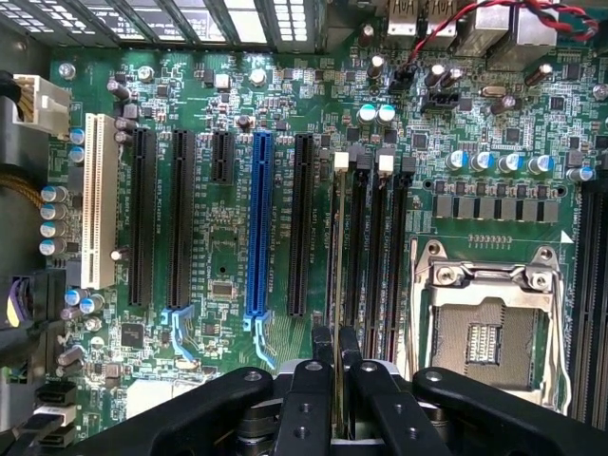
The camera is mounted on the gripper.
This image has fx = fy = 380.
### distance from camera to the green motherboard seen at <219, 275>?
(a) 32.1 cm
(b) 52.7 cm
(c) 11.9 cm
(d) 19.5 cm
d

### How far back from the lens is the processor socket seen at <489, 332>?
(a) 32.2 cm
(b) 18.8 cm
b

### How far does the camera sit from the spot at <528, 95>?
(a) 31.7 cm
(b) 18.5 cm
b

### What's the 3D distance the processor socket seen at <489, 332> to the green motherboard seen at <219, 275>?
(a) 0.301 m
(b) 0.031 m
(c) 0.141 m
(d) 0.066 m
c

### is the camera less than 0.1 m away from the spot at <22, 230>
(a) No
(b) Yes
a

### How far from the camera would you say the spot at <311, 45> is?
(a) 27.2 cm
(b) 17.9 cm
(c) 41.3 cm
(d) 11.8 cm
b

